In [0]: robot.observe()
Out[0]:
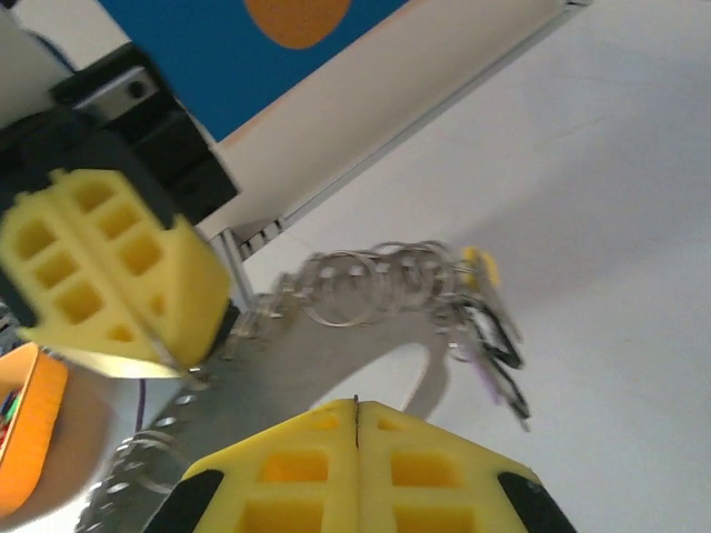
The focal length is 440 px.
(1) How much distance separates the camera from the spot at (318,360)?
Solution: 13.4 centimeters
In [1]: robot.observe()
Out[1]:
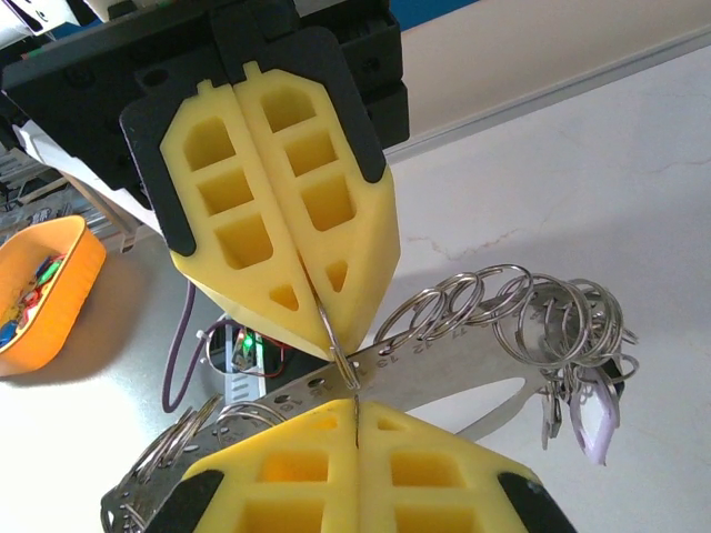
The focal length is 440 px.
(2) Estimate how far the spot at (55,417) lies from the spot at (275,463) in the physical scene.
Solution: 58.1 centimeters
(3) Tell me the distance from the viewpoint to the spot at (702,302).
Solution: 38.2 centimeters
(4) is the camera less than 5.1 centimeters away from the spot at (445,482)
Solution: No
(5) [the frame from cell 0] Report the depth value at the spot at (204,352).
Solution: 12.2 centimeters
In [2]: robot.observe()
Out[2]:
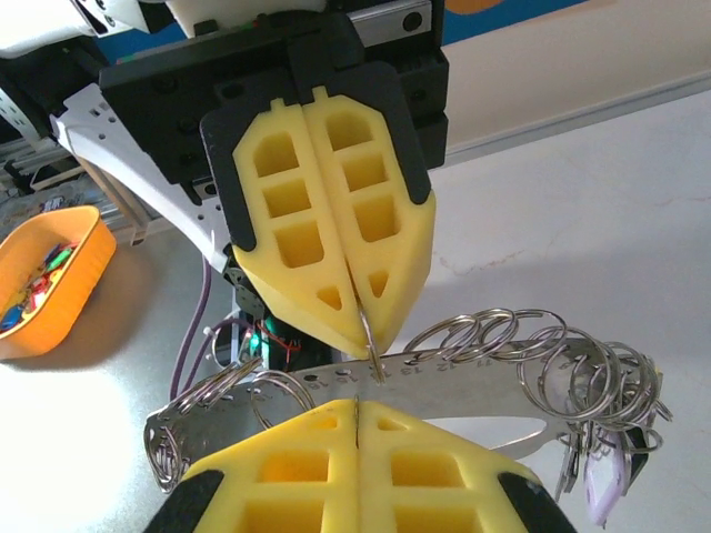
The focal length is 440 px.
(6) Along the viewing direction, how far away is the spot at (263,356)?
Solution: 49.0 centimeters
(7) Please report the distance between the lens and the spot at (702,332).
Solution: 39.7 centimeters
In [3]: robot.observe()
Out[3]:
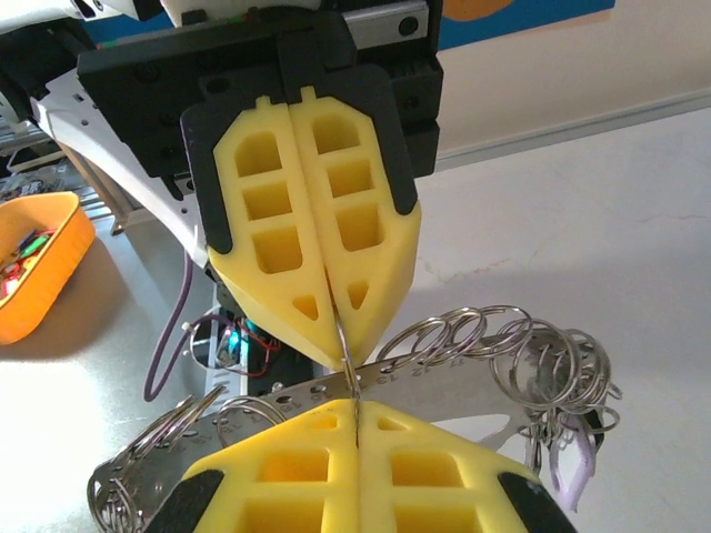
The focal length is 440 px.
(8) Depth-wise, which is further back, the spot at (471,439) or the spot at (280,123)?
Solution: The spot at (471,439)
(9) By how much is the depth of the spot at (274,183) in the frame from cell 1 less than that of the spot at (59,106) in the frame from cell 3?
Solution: 26.3 centimeters
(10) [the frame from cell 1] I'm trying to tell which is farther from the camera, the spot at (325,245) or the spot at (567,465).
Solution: The spot at (567,465)
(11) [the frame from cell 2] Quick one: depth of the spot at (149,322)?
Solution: 57.4 centimeters
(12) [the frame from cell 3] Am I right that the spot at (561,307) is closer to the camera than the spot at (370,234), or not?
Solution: No
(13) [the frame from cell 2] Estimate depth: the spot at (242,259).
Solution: 10.4 centimeters
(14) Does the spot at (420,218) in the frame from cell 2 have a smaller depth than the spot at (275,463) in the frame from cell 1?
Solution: No
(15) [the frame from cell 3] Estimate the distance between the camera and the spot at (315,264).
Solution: 9.9 centimeters
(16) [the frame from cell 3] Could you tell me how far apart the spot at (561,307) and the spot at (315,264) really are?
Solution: 42.4 centimeters
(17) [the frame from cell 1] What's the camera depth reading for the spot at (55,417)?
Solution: 51.6 centimeters
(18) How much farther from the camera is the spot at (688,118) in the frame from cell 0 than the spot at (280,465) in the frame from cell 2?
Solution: 39.4 centimeters
